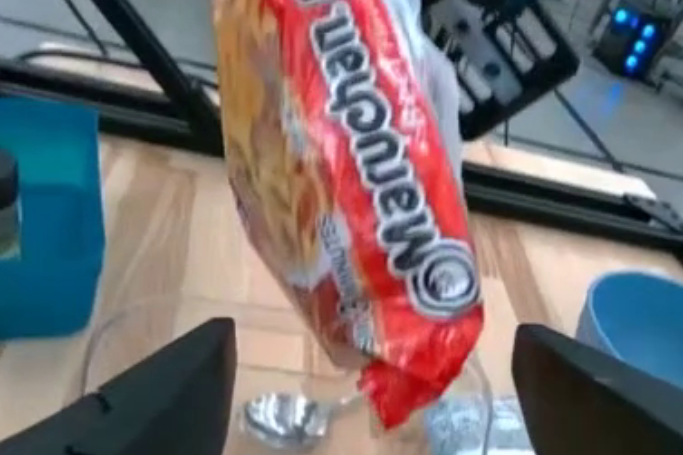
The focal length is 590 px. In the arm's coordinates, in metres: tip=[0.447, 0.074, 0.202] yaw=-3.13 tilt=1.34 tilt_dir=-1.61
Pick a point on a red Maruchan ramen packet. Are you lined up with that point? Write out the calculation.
Red Maruchan ramen packet: pixel (352, 212)
Where the gripper would land if it went straight down: (380, 346)
Gap right in the image ~ -0.010 m
Gap up in the image ~ 0.012 m
Image right, in the arm's axes = (cos(yaw), sin(yaw)) = (cos(-3.13), sin(-3.13)) = (-1.000, -0.012)
Image up, in the arm's axes = (-sin(yaw), cos(yaw)) = (0.012, -1.000)
Move = gap right * image right + gap up * image up = -0.010 * (-1.000, -0.012) + 0.012 * (0.012, -1.000) = (0.010, -0.012) m
Target = tip + move = (0.447, 0.074) + (0.010, -0.012) = (0.457, 0.062) m
Distance to move = sqrt(0.010**2 + (-0.012)**2) = 0.016 m
Lined up (within 0.02 m)? 0.016 < 0.02, so yes
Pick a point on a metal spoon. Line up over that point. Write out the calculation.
Metal spoon: pixel (283, 417)
Where the gripper would land if it went straight down: (380, 346)
Gap right in the image ~ 0.010 m, ignoring height (the point only appears left of the landing spot because of the viewpoint)
Gap up in the image ~ 0.139 m, ignoring height (the point only appears below the landing spot because of the viewpoint)
Image right, in the arm's axes = (cos(yaw), sin(yaw)) = (cos(-3.13), sin(-3.13)) = (-1.000, -0.012)
Image up, in the arm's axes = (-sin(yaw), cos(yaw)) = (0.012, -1.000)
Move = gap right * image right + gap up * image up = 0.010 * (-1.000, -0.012) + 0.139 * (0.012, -1.000) = (-0.008, -0.139) m
Target = tip + move = (0.447, 0.074) + (-0.008, -0.139) = (0.439, -0.065) m
Distance to move = sqrt((-0.008)**2 + (-0.139)**2) = 0.139 m
Lined up before the move (within 0.02 m)? 0.139 >= 0.02, so no
